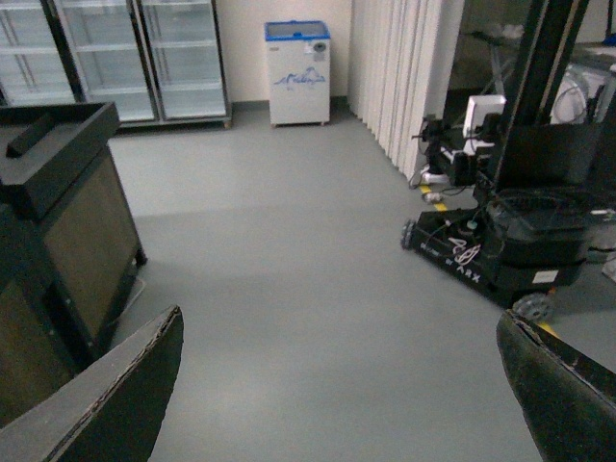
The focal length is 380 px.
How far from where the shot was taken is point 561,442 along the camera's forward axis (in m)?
0.08

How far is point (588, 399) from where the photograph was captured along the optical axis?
0.235 feet

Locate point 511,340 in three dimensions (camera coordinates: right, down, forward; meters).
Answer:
(0.050, 0.026, 0.094)

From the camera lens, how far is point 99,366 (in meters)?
0.07

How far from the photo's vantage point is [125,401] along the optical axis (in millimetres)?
74

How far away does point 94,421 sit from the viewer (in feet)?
0.21

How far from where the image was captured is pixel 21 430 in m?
0.06

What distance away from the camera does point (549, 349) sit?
0.08 meters

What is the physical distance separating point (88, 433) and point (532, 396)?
91 mm

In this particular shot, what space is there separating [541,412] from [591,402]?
1.5cm

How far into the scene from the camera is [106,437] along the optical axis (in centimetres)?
6.9

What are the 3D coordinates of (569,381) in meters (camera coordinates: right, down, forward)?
(0.052, 0.029, 0.076)

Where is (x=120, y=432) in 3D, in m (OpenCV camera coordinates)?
(-0.036, 0.038, 0.073)

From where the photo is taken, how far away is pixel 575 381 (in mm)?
74
